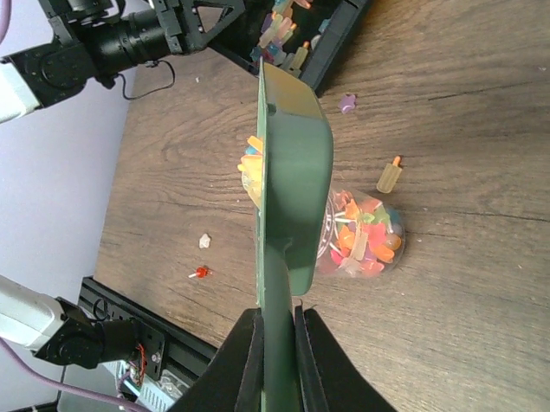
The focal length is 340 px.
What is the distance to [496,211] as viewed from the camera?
257 mm

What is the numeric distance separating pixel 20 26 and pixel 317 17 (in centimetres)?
64.3

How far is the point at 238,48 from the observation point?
0.452m

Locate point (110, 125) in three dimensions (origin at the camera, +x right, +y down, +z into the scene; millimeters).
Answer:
(-398, -194, 809)

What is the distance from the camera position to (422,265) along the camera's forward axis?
0.287m

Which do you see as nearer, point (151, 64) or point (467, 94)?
point (467, 94)

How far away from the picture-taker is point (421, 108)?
12.26 inches

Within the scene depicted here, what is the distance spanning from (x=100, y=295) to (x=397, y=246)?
0.651m

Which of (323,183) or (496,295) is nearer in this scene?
(323,183)

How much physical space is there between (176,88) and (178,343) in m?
0.454

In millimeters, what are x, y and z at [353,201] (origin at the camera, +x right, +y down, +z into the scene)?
(71, -4, 303)

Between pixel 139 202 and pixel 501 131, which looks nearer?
pixel 501 131

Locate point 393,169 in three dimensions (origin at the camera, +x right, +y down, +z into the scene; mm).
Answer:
(111, -35, 317)

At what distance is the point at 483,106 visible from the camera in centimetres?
27.6

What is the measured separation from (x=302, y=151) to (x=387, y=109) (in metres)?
0.264

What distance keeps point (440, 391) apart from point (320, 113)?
255 mm

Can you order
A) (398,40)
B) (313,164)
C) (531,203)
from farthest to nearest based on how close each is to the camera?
(398,40), (531,203), (313,164)

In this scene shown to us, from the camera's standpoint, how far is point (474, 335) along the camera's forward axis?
25.3 cm

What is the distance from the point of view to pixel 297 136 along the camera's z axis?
0.347 ft

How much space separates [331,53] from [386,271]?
22.7 cm

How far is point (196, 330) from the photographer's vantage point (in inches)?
18.71

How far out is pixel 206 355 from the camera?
1.480ft

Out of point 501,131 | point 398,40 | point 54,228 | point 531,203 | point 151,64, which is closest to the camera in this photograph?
point 531,203
